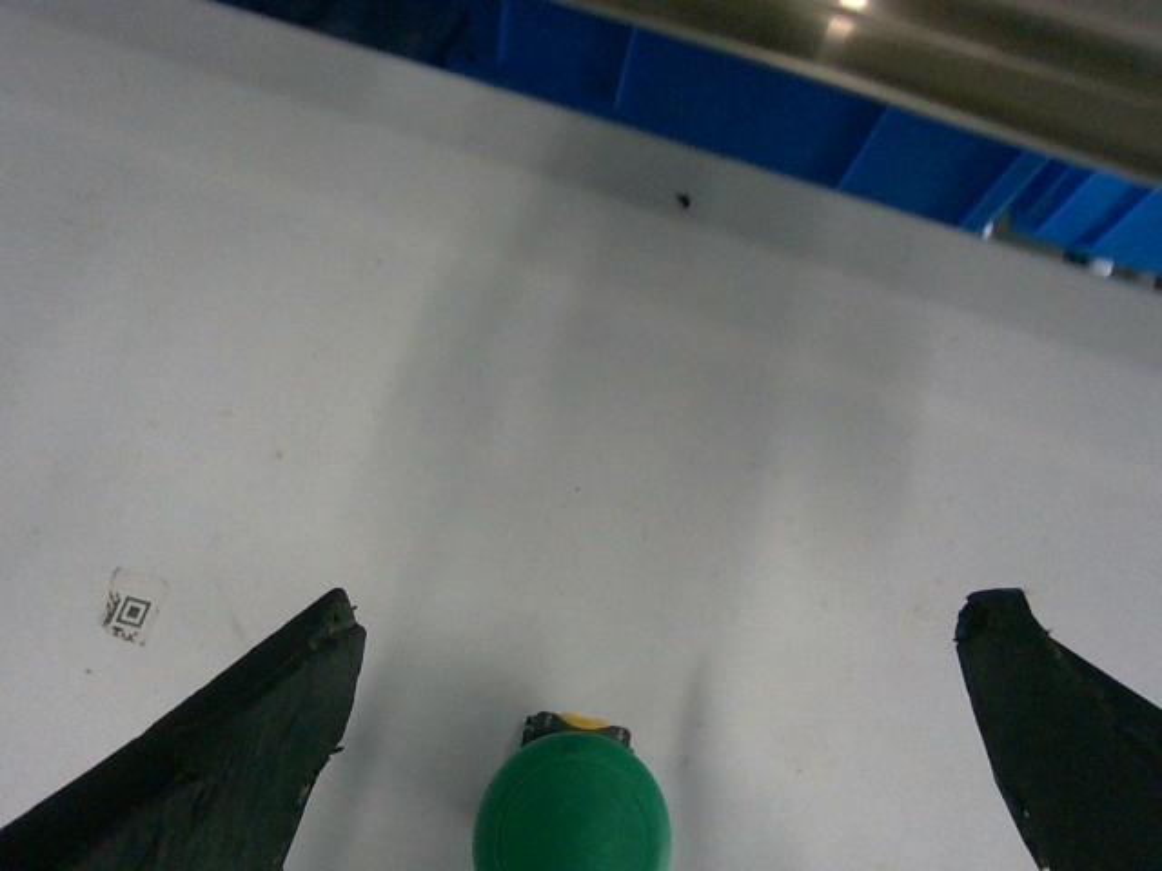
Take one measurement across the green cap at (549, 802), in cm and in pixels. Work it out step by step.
Real size ~ 3.5 cm
Edges: (482, 802), (663, 802)
Size in the image = 663 - 482 = 181 px
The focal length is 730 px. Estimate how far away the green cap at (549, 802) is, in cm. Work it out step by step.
Depth = focal length * real size / size in the image = 730 * 3.5 / 181 = 14.1 cm
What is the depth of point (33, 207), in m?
0.264
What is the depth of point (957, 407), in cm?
26.1
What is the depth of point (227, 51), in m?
0.292
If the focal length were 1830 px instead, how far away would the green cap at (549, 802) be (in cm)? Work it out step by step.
Depth = focal length * real size / size in the image = 1830 * 3.5 / 181 = 35.4 cm
